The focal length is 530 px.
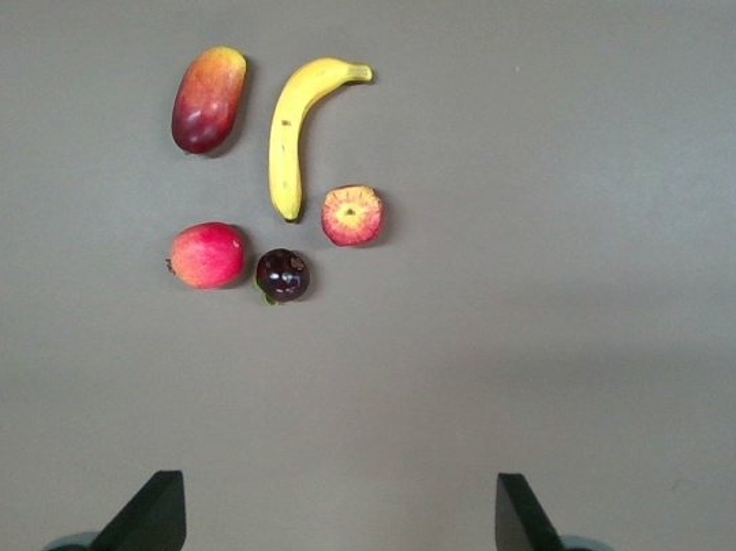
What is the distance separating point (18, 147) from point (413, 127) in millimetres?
474

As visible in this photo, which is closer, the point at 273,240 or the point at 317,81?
the point at 317,81

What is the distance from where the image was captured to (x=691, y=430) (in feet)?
2.015

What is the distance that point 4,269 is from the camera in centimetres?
65.8

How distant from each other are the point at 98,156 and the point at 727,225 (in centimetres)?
73.5

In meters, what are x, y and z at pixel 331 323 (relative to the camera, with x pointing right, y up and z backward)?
(-0.044, -0.059, -0.636)

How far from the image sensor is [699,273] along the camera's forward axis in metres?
0.600

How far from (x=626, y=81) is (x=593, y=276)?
219mm

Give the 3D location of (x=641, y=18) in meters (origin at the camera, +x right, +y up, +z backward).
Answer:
(0.299, 0.282, -0.585)

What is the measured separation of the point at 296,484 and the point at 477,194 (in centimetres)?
41.9

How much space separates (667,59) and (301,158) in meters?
0.422

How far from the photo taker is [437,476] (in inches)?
25.25

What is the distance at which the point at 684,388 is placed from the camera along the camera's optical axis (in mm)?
611

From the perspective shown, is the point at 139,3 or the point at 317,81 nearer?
the point at 317,81

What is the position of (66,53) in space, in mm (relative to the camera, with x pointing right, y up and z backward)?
(-354, 260, -633)

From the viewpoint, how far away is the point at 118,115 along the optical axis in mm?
634

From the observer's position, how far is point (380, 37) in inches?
23.90

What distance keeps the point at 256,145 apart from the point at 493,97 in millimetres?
277

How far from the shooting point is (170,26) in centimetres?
62.3

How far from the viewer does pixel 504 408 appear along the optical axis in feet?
2.063

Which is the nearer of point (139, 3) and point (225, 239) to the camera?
point (225, 239)
